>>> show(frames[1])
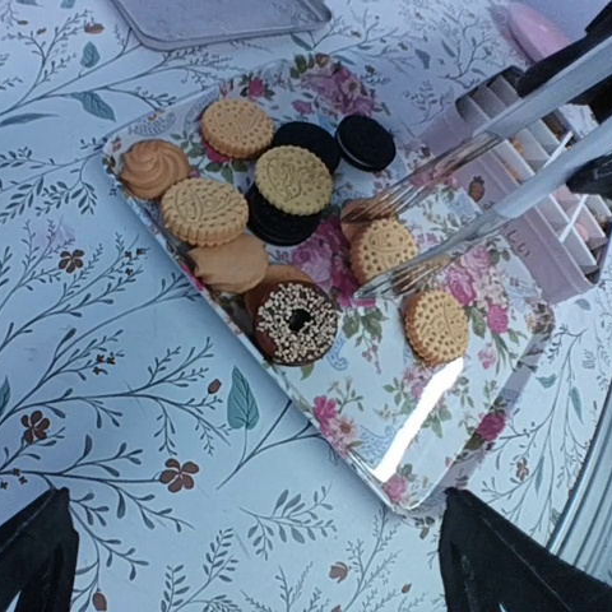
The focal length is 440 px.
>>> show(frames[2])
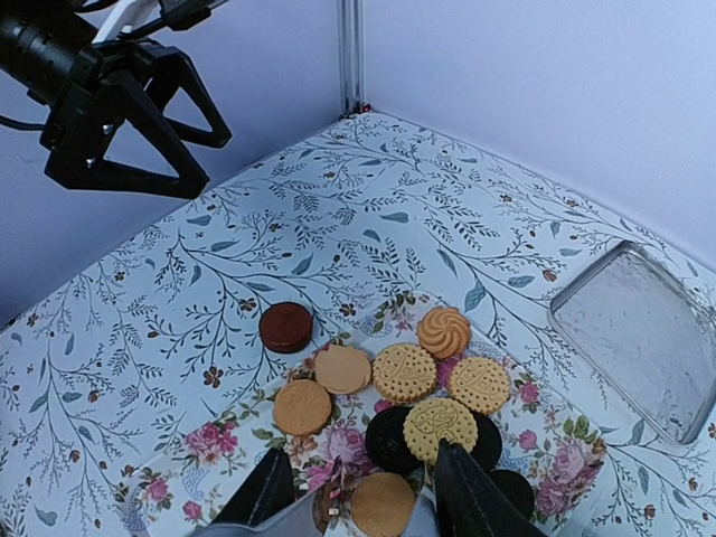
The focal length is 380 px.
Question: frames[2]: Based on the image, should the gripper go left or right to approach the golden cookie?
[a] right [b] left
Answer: a

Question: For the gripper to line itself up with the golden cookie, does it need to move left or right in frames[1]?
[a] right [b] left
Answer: b

